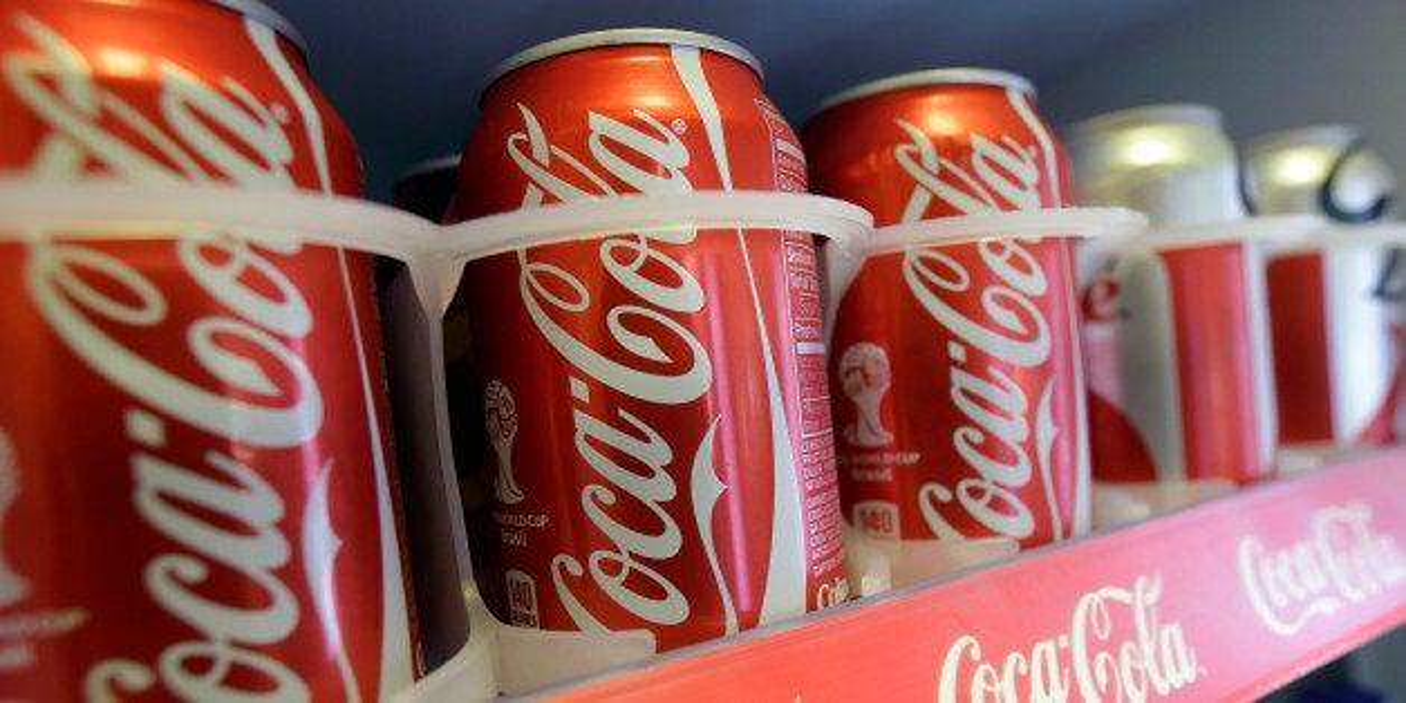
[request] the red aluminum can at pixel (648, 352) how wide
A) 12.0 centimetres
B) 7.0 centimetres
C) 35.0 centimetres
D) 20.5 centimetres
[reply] B
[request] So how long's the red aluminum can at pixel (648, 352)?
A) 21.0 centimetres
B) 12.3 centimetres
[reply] B
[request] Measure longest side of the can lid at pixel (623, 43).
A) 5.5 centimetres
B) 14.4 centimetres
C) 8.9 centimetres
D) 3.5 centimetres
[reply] A
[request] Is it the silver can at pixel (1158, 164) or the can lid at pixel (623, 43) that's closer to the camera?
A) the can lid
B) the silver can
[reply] A
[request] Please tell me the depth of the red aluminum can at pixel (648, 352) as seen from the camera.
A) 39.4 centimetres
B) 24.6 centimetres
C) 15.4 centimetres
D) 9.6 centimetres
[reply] B
